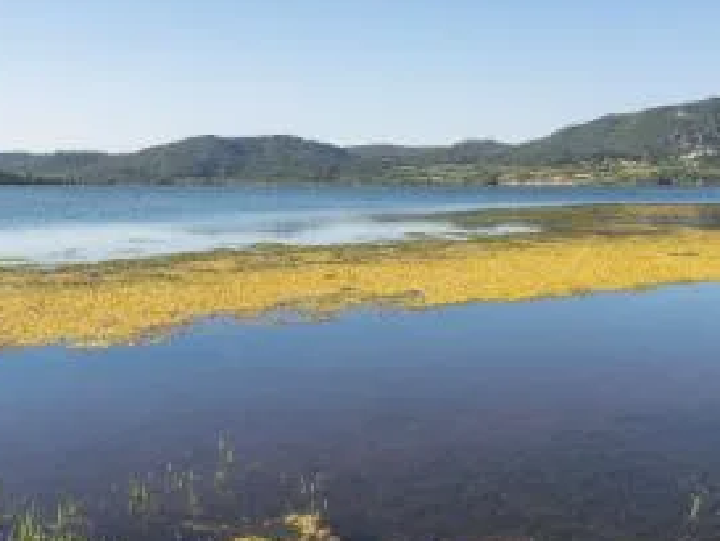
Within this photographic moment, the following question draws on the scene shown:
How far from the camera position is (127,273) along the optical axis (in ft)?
211

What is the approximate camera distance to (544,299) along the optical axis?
163 ft

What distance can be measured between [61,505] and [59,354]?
1678cm

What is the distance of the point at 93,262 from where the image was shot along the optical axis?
73.5 meters

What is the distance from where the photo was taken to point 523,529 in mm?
18214

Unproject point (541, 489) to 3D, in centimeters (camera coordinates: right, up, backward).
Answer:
(430, -508, -2047)

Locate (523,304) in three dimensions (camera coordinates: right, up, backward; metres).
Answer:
(9.07, -1.89, -47.90)

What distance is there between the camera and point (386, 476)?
71.2 feet

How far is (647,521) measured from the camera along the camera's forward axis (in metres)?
18.2

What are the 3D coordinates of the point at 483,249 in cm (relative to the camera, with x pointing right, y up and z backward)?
(1131, 181, -7844)

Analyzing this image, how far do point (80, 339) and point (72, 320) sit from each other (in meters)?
4.67

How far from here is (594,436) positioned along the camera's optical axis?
24334mm

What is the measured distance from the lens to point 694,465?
2165cm

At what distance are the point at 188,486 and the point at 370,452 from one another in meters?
4.73

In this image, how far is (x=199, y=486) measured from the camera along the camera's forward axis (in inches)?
846
